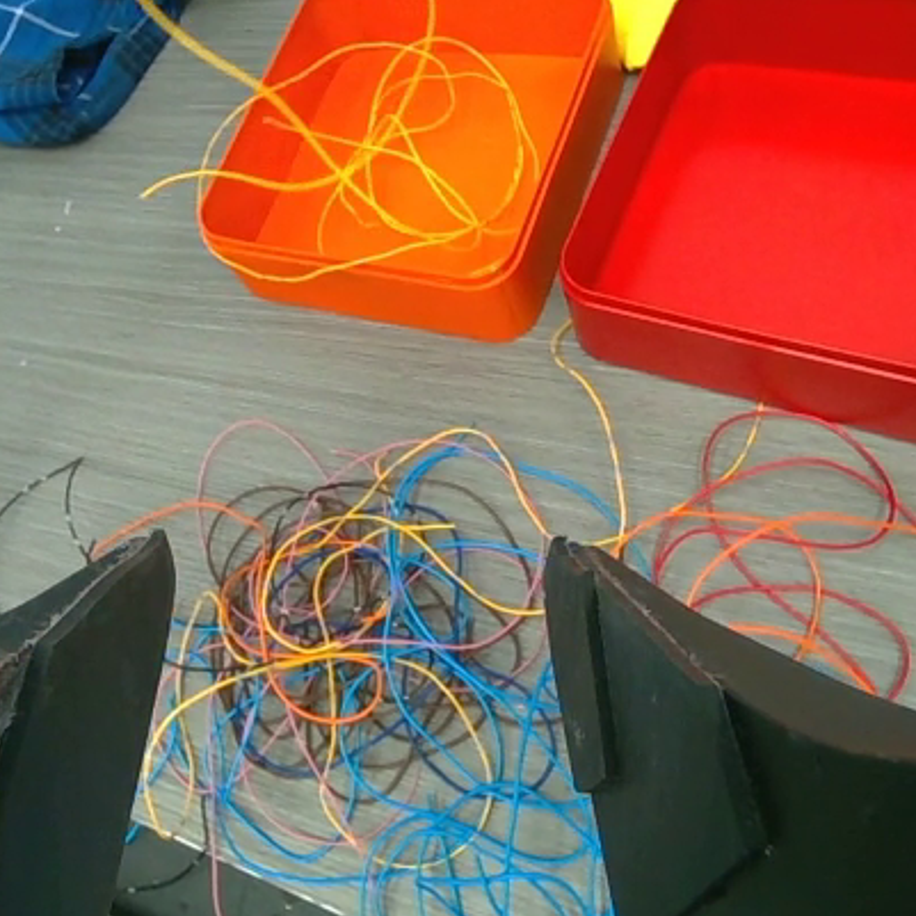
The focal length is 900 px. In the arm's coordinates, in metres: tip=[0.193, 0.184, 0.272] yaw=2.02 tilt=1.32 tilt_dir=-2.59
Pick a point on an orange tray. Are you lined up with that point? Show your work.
Orange tray: at (542, 28)
Spot straight below the gripper: (594, 747)
Gap right in the image ≈ 0.013 m (measured parallel to the ground, though from here the point appears left of the landing spot)
Gap up in the image ≈ 0.375 m
Image right, in the arm's axes = (cos(yaw), sin(yaw)) = (cos(2.02), sin(2.02)) = (-0.434, 0.901)
Image up, in the arm's axes = (-sin(yaw), cos(yaw)) = (-0.901, -0.434)
Move = gap right × image right + gap up × image up = 0.013 × (-0.434, 0.901) + 0.375 × (-0.901, -0.434) = (-0.344, -0.151) m
Target = tip + move = (0.193, 0.184) + (-0.344, -0.151) = (-0.151, 0.033) m
Distance to move = √((-0.344)² + (-0.151)²) = 0.376 m
Lined up (within 0.02 m)? 0.376 ≥ 0.02, so no
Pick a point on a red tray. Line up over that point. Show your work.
Red tray: at (825, 227)
Spot straight below the gripper: (594, 747)
Gap right in the image ≈ 0.130 m
Gap up in the image ≈ 0.227 m
Image right, in the arm's axes = (cos(yaw), sin(yaw)) = (cos(2.02), sin(2.02)) = (-0.434, 0.901)
Image up, in the arm's axes = (-sin(yaw), cos(yaw)) = (-0.901, -0.434)
Move = gap right × image right + gap up × image up = 0.130 × (-0.434, 0.901) + 0.227 × (-0.901, -0.434) = (-0.261, 0.019) m
Target = tip + move = (0.193, 0.184) + (-0.261, 0.019) = (-0.068, 0.203) m
Distance to move = √((-0.261)² + 0.019²) = 0.262 m
Lined up already (within 0.02 m)? 0.262 ≥ 0.02, so no
